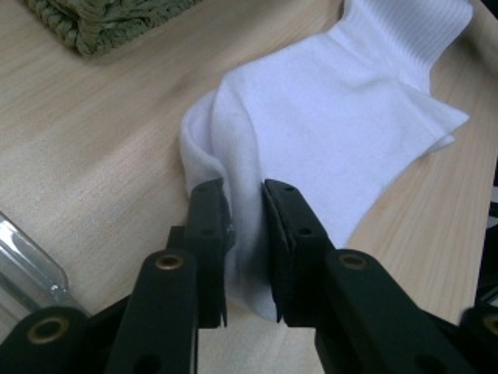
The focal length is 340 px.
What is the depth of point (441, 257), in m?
0.170
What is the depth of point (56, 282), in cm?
9.0
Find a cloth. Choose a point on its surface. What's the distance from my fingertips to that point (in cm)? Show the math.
Where the fingertips would meet: at (239, 209), depth ≈ 11.4 cm
Cloth: at (321, 117), depth ≈ 15.7 cm
Forward = object depth − fingertip depth = 15.7 − 11.4 = 4.3 cm
Right of the fingertips ≈ 4.2 cm
Down from the fingertips ≈ -4.0 cm
Distance = √(forward² + right² + down²) = √(4.3² + 4.2² + (-4.0)²) = 7.2 cm
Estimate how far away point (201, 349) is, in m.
0.102
